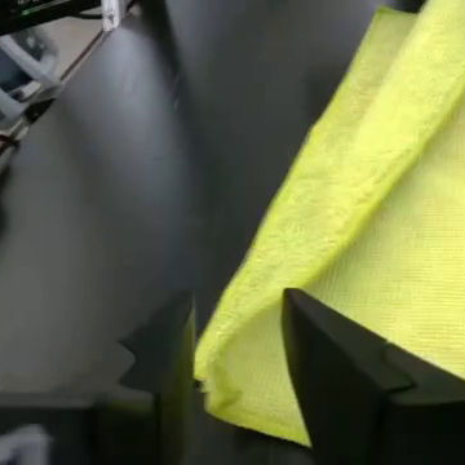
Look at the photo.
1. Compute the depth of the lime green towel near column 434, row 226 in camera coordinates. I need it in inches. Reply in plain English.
It's 6.9 inches away.
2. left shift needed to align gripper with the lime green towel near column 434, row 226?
no
